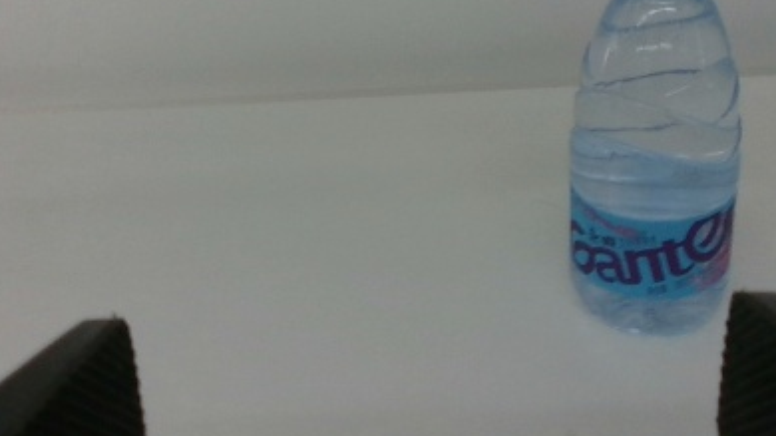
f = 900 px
Operator: If the bottle @ 659,94 had to be moved to sit on the centre marker, should it go left or right?
Robot: left
Operator: If I push the bottle @ 659,94 from its left side, will it move away from the centre or toward the centre of the photo?
Robot: away from the centre
